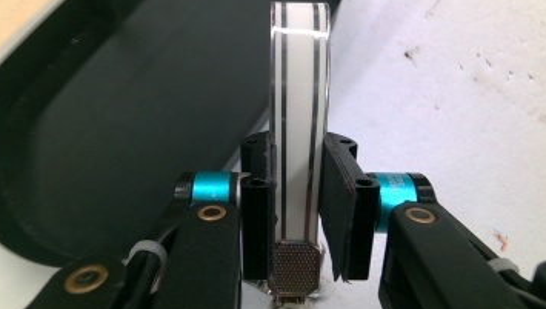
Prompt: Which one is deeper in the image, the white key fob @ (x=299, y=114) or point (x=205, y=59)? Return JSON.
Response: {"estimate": "point (x=205, y=59)"}

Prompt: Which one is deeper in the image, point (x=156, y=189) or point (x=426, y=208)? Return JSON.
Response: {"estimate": "point (x=156, y=189)"}

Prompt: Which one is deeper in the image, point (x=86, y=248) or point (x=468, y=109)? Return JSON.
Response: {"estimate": "point (x=468, y=109)"}

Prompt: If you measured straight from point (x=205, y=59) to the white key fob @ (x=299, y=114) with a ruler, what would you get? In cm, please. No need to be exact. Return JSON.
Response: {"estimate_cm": 17}

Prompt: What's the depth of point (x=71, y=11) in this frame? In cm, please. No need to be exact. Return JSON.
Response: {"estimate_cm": 22}

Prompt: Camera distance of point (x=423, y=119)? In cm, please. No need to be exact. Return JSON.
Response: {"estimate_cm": 23}

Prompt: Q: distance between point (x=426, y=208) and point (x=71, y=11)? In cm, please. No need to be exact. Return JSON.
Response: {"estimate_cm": 25}

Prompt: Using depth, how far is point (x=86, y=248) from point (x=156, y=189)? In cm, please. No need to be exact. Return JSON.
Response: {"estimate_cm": 5}

